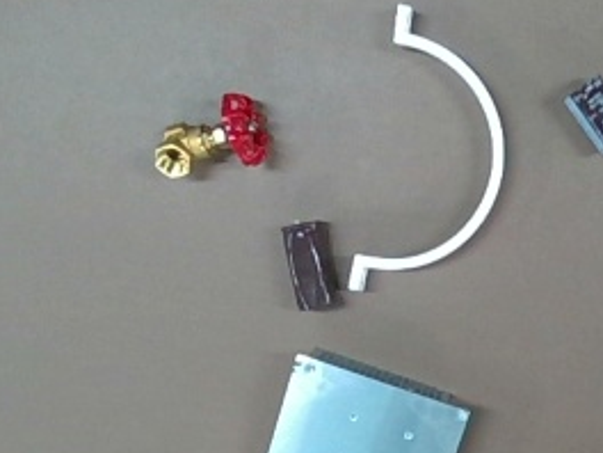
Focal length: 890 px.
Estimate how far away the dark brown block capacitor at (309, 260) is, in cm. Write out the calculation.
Actual size ≈ 6.3 cm
Edge pixels: (302, 222), (320, 309)
Apparent size = √((320 − 302)² + (309 − 222)²) = 89 px
Depth = focal length × actual size ÷ apparent size = 890 × 6.3 ÷ 89 = 63.0 cm
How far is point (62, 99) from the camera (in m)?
0.646
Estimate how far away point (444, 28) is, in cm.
61.9
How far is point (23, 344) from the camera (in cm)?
68.5
